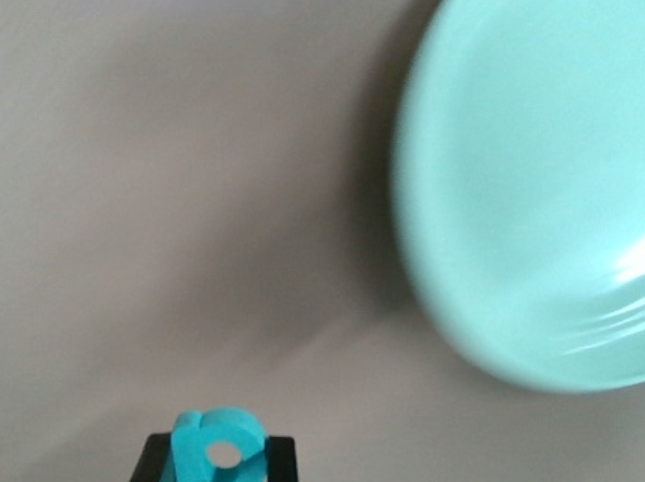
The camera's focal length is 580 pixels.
Q1. Measured from the camera, is pixel (170, 93) farther than the green plate at pixel (560, 167)? (Y/N)
A1. N

Q2. Depth of pixel (514, 75) from the viewer in cm?
A2. 22.3cm

Q3. How far away does pixel (545, 395) sit from the point where this was shot in cm?
A3. 27.4cm

Q4. distance camera pixel (72, 2)
Measure in cm.
A4. 17.7cm

